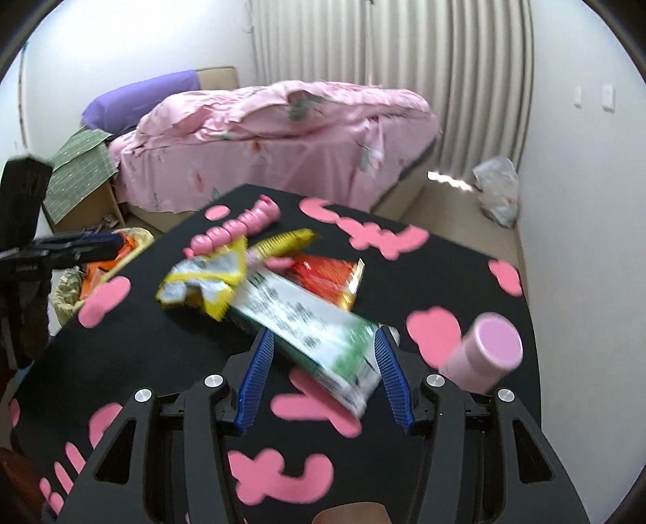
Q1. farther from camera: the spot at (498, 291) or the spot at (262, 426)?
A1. the spot at (498, 291)

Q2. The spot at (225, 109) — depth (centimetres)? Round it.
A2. 61 centimetres

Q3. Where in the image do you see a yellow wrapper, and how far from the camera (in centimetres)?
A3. (206, 278), 20 centimetres

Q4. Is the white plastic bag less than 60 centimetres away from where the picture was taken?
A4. no

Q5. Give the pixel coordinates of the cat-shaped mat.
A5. I'd need a view that shows the cat-shaped mat, and this one doesn't.

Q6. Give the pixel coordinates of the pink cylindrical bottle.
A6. (485, 355)

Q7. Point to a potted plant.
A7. I can't tell, because I don't see any potted plant.

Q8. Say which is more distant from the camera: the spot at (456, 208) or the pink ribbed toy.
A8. the spot at (456, 208)

